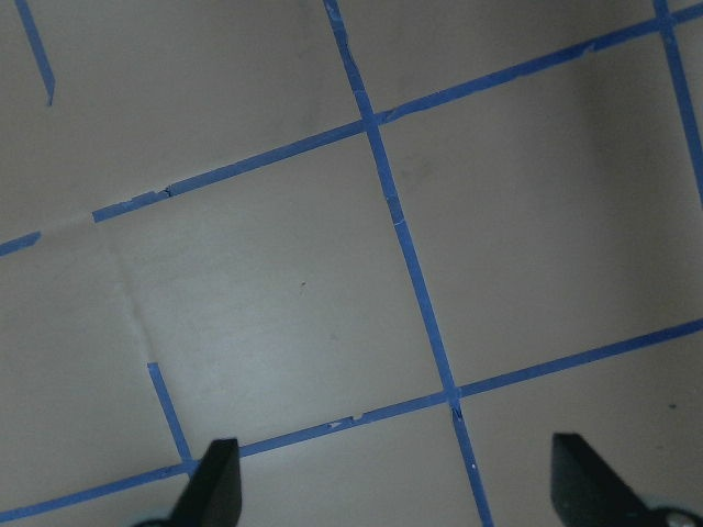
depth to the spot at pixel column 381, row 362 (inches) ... 17.6
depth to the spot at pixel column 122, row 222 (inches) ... 17.2
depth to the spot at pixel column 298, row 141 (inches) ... 16.4
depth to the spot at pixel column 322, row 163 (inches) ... 16.5
